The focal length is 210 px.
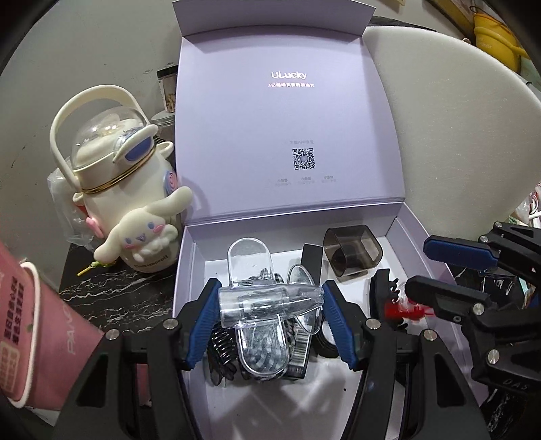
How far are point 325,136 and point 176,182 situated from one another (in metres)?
0.138

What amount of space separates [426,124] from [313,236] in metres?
0.173

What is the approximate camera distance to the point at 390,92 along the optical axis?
0.166 metres

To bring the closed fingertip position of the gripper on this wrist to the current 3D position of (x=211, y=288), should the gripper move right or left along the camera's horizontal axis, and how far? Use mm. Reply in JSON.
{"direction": "left", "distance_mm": 30}

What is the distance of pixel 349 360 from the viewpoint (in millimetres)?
64

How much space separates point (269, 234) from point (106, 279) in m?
0.214

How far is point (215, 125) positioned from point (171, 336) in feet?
0.539

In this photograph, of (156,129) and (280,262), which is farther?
(280,262)

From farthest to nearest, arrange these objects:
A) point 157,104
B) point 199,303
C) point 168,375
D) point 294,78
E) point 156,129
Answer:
point 157,104 > point 294,78 > point 156,129 > point 199,303 > point 168,375

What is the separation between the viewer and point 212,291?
0.100 metres

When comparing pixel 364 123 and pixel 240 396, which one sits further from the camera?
pixel 364 123

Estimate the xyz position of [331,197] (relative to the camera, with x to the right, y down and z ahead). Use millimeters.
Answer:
(56, -28, 178)

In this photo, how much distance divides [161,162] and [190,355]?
0.493 feet

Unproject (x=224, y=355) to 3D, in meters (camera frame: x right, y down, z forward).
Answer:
(-0.032, 0.090, 0.125)

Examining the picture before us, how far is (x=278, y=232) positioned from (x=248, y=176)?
58 millimetres

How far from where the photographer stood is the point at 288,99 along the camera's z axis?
164mm

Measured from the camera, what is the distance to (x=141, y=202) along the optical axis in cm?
13.6

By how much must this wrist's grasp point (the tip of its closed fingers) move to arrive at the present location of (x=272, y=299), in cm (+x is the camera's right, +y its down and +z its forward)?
(0.2, 0.0, -3.2)

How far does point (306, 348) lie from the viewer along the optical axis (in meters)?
0.128

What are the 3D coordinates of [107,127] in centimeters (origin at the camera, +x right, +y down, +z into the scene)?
(-12.6, -7.9, 11.0)

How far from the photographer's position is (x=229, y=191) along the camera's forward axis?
170mm

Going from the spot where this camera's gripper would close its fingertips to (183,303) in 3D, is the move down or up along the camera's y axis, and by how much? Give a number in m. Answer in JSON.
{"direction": "down", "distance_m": 0.019}

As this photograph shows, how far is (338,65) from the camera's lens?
0.163 metres

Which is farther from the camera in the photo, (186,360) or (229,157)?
(229,157)

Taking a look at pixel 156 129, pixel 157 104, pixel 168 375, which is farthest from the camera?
pixel 157 104

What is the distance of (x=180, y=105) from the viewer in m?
0.157

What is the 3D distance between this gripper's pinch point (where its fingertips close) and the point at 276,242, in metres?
0.074
